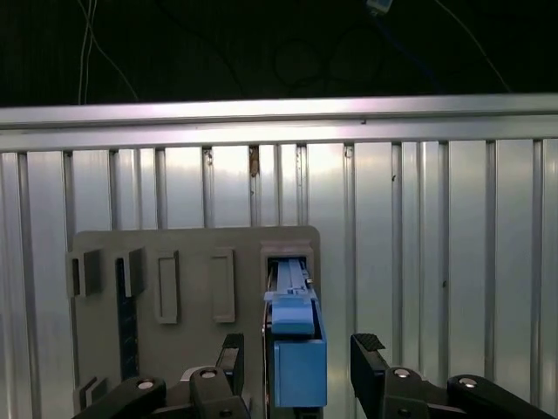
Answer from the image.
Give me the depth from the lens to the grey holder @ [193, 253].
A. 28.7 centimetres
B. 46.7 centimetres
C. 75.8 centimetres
A
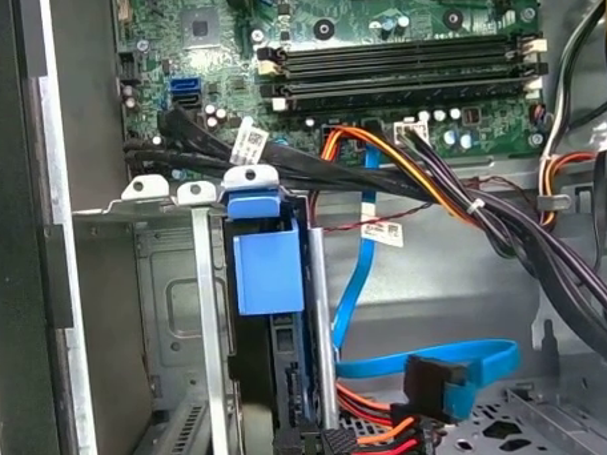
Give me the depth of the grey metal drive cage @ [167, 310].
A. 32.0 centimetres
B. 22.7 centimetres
A
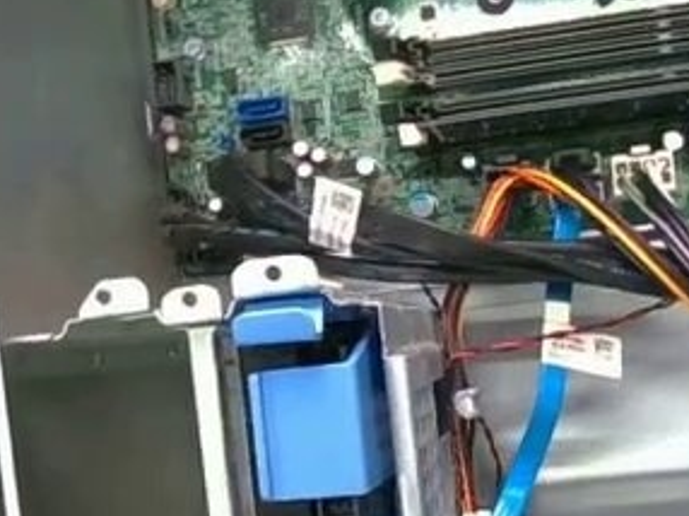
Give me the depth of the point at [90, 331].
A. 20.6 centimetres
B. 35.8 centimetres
A
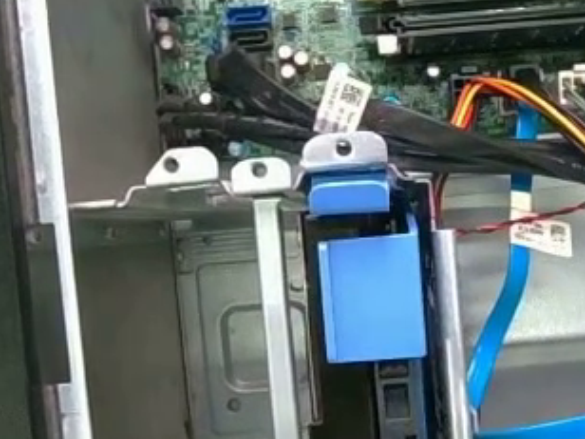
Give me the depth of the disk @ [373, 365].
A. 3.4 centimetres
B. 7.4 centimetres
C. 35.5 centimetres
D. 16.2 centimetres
D
